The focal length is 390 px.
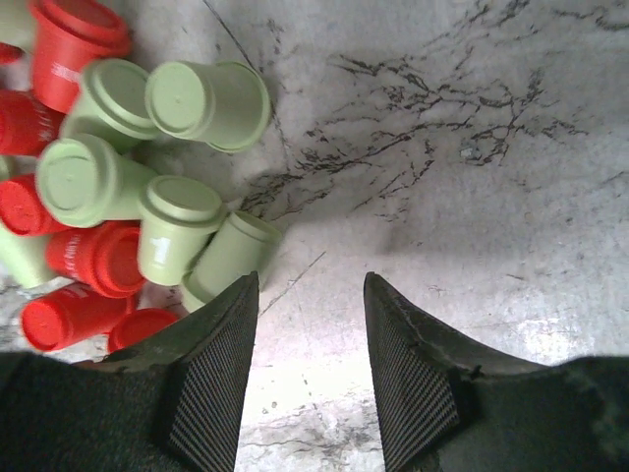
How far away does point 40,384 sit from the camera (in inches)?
1.50

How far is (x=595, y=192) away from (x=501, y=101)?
0.158ft

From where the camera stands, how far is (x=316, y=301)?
18.0 cm

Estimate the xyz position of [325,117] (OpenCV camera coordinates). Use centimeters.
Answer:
(0.4, -5.0, 16.0)

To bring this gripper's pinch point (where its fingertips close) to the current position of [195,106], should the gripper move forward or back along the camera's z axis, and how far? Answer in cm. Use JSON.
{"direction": "back", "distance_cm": 2.0}

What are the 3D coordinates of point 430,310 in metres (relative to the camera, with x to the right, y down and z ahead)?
(0.050, 0.031, 0.167)

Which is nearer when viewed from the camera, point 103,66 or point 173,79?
point 173,79

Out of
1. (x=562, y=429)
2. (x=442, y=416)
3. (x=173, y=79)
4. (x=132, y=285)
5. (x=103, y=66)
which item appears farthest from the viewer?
(x=132, y=285)

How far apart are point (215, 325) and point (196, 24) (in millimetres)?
136

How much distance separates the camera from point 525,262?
153 millimetres

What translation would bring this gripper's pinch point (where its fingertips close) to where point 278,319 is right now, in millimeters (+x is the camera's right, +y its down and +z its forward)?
(-13, 21, 38)

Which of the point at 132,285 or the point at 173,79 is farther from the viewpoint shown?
the point at 132,285

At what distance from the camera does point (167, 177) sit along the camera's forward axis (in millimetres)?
158

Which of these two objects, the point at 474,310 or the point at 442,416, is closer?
the point at 442,416

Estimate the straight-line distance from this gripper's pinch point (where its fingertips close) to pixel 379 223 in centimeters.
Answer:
4.3

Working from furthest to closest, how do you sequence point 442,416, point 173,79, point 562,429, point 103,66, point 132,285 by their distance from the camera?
point 132,285 > point 103,66 > point 173,79 > point 442,416 > point 562,429

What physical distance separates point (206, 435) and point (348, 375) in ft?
0.37

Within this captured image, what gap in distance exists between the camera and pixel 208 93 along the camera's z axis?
128 millimetres

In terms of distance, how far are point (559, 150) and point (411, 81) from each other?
6.1 cm

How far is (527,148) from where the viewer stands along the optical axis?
5.67 inches

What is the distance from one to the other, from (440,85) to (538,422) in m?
0.13

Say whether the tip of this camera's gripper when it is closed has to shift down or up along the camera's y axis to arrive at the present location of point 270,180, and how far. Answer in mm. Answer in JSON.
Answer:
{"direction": "up", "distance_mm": 44}

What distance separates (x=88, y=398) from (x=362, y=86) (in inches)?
5.59

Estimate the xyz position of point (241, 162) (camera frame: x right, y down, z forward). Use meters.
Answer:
(-0.034, -0.034, 0.174)

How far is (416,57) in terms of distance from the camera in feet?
0.48

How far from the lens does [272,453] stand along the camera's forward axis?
0.679 ft

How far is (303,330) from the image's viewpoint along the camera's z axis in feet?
0.61
